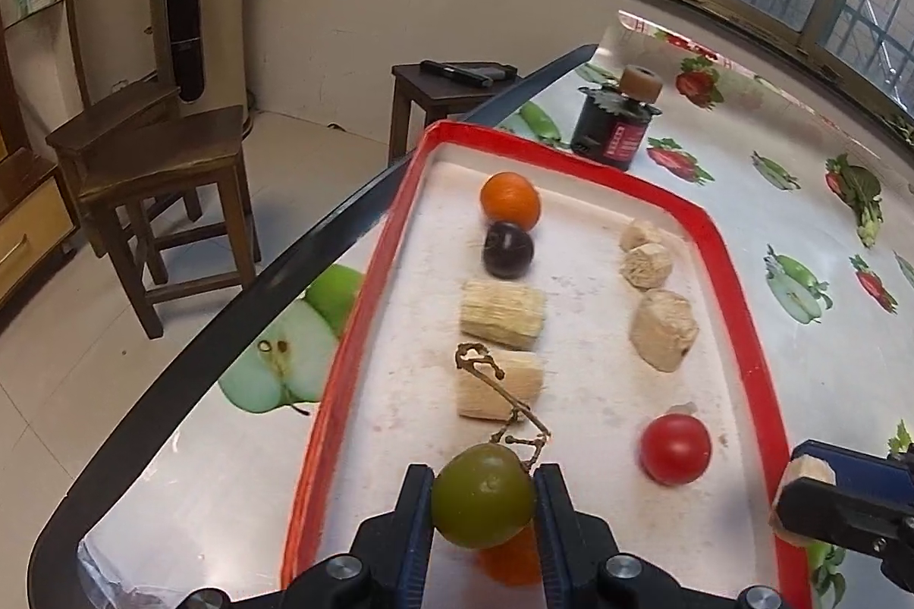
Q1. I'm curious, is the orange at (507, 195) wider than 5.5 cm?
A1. no

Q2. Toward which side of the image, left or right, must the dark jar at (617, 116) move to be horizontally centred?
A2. left

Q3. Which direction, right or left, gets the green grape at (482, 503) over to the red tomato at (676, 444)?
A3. right

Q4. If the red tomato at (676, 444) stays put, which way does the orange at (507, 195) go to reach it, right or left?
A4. right

